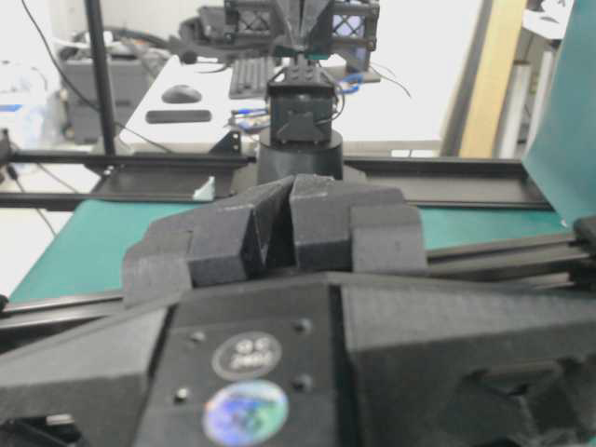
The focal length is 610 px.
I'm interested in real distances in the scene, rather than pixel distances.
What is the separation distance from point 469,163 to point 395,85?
2.071 ft

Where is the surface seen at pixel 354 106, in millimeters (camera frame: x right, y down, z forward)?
(124, -259, 1242)

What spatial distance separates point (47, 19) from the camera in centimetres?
208.1

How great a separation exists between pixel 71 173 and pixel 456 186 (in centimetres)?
52.3

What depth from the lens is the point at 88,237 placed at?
0.62 meters

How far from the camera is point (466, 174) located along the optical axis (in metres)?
0.82

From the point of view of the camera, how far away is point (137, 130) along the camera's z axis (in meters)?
1.02

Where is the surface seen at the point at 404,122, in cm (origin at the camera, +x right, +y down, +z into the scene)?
(21.8, -21.6, 118.9)

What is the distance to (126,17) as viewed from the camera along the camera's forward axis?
88.66 inches

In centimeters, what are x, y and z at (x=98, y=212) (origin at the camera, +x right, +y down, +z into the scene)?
(-21.6, -2.2, 66.7)

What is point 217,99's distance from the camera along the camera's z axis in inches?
47.05

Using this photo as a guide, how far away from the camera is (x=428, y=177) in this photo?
808mm

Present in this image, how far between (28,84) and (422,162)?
1656 millimetres

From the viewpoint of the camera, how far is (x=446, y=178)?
2.655 ft

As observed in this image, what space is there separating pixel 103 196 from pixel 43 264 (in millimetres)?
148

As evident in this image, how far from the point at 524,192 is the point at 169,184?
0.46 m

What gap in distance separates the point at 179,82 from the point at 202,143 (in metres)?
0.33

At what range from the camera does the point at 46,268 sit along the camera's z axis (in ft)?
1.84
